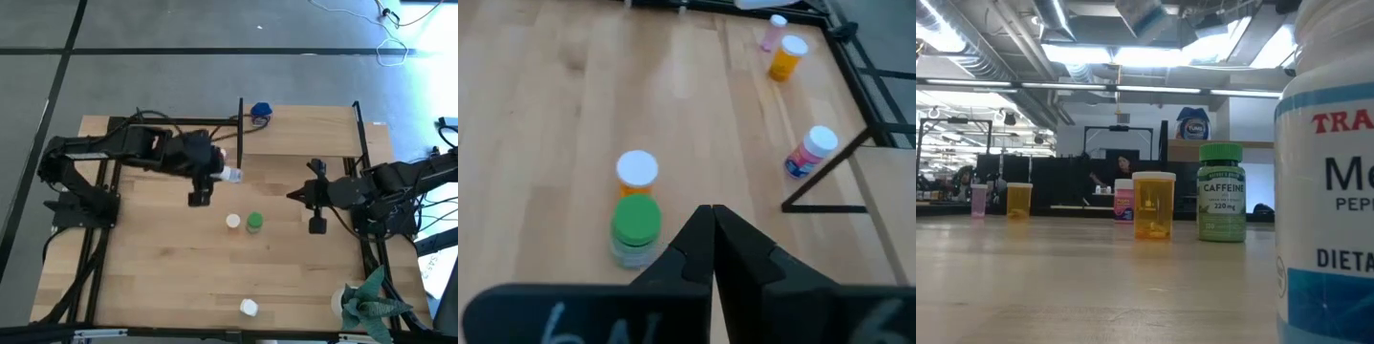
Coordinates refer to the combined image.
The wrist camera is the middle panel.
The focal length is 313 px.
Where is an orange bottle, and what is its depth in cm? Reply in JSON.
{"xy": [786, 57], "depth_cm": 52.0}
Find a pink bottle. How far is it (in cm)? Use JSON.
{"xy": [809, 154], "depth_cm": 40.9}
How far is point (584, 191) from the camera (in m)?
0.382
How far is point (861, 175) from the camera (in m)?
0.287
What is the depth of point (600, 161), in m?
0.409
